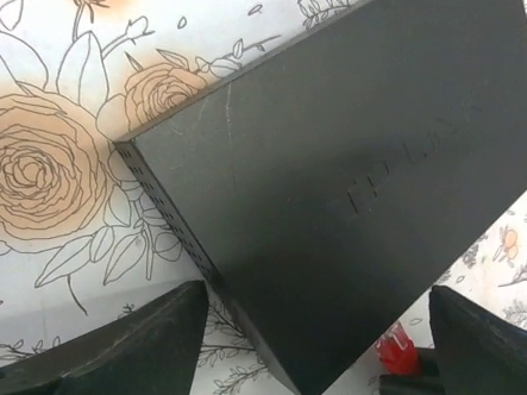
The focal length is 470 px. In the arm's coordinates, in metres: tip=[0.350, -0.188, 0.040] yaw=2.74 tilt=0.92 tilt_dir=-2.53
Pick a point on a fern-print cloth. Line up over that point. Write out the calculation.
Fern-print cloth: at (75, 44)
Spot straight below the gripper: (314, 295)
Offset right in the image ~ -0.062 m
Offset up in the image ~ 0.072 m
Image right, in the arm's axes = (cos(yaw), sin(yaw)) = (cos(2.74), sin(2.74)) = (-0.920, 0.391)
Image up, in the arm's axes = (-sin(yaw), cos(yaw)) = (-0.391, -0.920)
Move = offset right * image right + offset up * image up = -0.062 * (-0.920, 0.391) + 0.072 * (-0.391, -0.920) = (0.029, -0.090) m
Target = tip + move = (0.350, -0.188) + (0.029, -0.090) = (0.379, -0.278) m
Distance to move = sqrt(0.029**2 + (-0.090)**2) = 0.095 m
Lined up before moving (within 0.02 m)? 0.095 >= 0.02, so no
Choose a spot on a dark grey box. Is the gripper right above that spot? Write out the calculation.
Dark grey box: at (340, 169)
Spot straight below the gripper: (314, 295)
Offset right in the image ~ 0.006 m
Offset up in the image ~ 0.040 m
Image right, in the arm's axes = (cos(yaw), sin(yaw)) = (cos(2.74), sin(2.74)) = (-0.920, 0.391)
Image up, in the arm's axes = (-sin(yaw), cos(yaw)) = (-0.391, -0.920)
Move = offset right * image right + offset up * image up = 0.006 * (-0.920, 0.391) + 0.040 * (-0.391, -0.920) = (-0.021, -0.034) m
Target = tip + move = (0.350, -0.188) + (-0.021, -0.034) = (0.329, -0.222) m
Distance to move = sqrt((-0.021)**2 + (-0.034)**2) = 0.040 m
Lined up (within 0.02 m)? 0.040 >= 0.02, so no
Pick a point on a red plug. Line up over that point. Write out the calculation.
Red plug: at (395, 348)
Spot straight below the gripper: (314, 295)
Offset right in the image ~ 0.044 m
Offset up in the image ~ -0.029 m
Image right, in the arm's axes = (cos(yaw), sin(yaw)) = (cos(2.74), sin(2.74)) = (-0.920, 0.391)
Image up, in the arm's axes = (-sin(yaw), cos(yaw)) = (-0.391, -0.920)
Move = offset right * image right + offset up * image up = 0.044 * (-0.920, 0.391) + (-0.029) * (-0.391, -0.920) = (-0.029, 0.044) m
Target = tip + move = (0.350, -0.188) + (-0.029, 0.044) = (0.321, -0.144) m
Distance to move = sqrt((-0.029)**2 + 0.044**2) = 0.053 m
Lined up before moving (within 0.02 m)? 0.053 >= 0.02, so no
